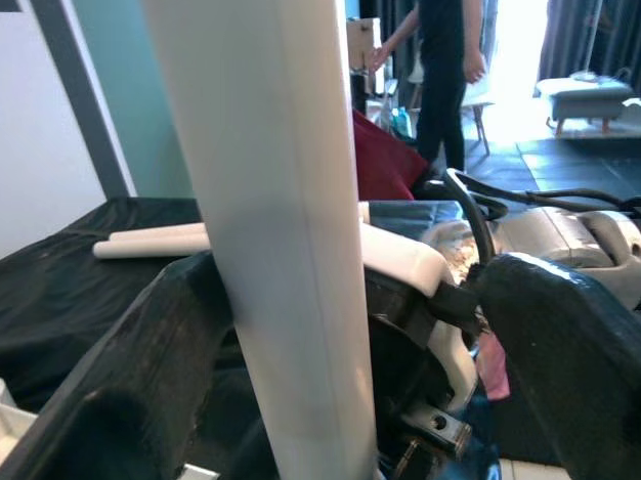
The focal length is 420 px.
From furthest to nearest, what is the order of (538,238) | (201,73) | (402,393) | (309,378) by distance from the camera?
(538,238), (402,393), (309,378), (201,73)

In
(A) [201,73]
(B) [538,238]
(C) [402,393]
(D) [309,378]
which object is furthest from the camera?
(B) [538,238]

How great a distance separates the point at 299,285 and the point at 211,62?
41 millimetres

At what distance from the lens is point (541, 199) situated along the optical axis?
0.288 meters

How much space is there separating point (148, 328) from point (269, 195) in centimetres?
2.8

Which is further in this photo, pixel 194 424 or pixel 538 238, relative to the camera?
pixel 538 238

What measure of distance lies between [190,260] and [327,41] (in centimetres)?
4.5

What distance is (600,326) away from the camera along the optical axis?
0.206 feet

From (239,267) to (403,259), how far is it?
60mm

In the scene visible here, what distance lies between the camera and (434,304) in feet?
0.411

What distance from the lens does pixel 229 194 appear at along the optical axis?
0.232 ft

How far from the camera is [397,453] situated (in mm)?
149

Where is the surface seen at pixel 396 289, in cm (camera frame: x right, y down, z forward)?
(2.2, 1.4, 12.1)

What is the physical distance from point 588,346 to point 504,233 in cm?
18.0

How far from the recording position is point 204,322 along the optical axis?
0.075 meters

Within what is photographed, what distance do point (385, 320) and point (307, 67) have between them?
77mm

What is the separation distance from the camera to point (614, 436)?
59mm

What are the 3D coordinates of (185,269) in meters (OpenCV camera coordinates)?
(-0.024, 0.005, 0.075)

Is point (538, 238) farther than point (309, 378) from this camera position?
Yes

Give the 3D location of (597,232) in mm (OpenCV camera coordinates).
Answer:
(146, -4, 216)

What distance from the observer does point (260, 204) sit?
0.230 feet

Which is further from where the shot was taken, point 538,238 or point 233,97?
point 538,238

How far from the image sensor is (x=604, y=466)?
2.42 inches
